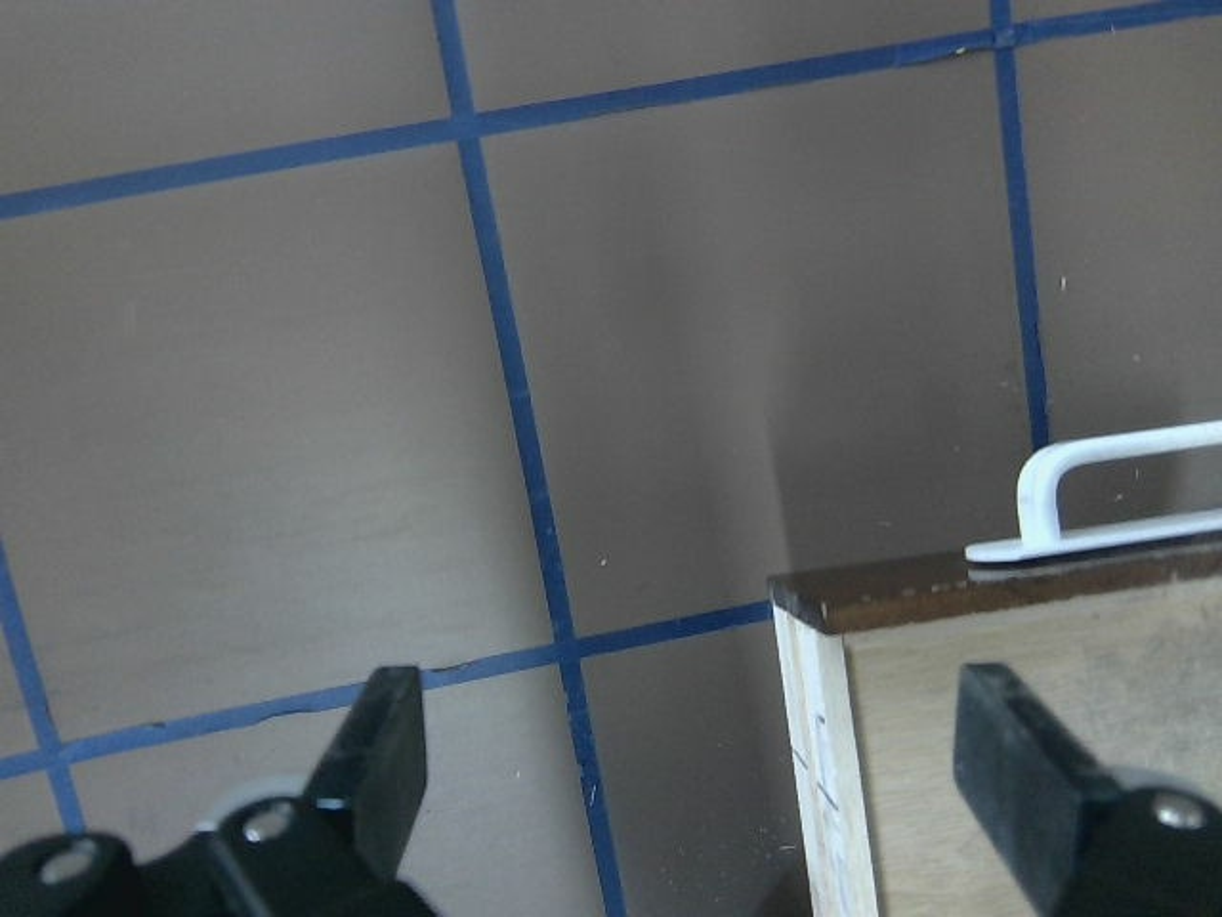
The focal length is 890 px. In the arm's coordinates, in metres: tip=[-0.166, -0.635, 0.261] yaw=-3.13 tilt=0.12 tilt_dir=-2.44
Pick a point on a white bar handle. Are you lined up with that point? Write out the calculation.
White bar handle: pixel (1041, 539)
Spot straight below the gripper: (611, 473)
Error right in the picture ≈ 0.128 m
Error up in the picture ≈ -0.005 m
Picture right, in the arm's axes = (cos(yaw), sin(yaw)) = (cos(-3.13), sin(-3.13)) = (-1.000, -0.012)
Picture up, in the arm's axes = (-sin(yaw), cos(yaw)) = (0.012, -1.000)
Move = error right · picture right + error up · picture up = 0.128 · (-1.000, -0.012) + (-0.005) · (0.012, -1.000) = (-0.128, 0.003) m
New position = tip + move = (-0.166, -0.635) + (-0.128, 0.003) = (-0.294, -0.632) m
Distance to move = √((-0.128)² + 0.003²) = 0.128 m
Lined up (within 0.02 m)? 0.128 ≥ 0.02, so no
